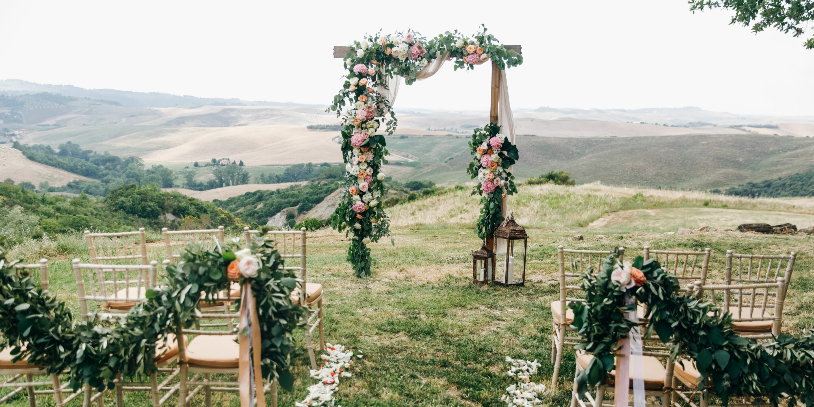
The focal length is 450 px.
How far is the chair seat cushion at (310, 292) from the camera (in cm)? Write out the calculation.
Opposite edges: (290, 294), (322, 291)
Actual size: about 27.0 cm
Size in pixels = sqrt((322 - 290)^2 + (294 - 291)^2) = 32 px
Distance = focal length * actual size / size in pixels = 450 * 27.0 / 32 = 379.7 cm
